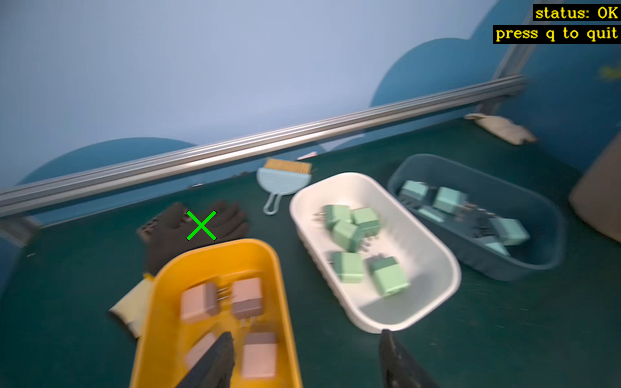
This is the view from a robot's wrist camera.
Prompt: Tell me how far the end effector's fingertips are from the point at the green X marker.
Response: Around 336 millimeters.

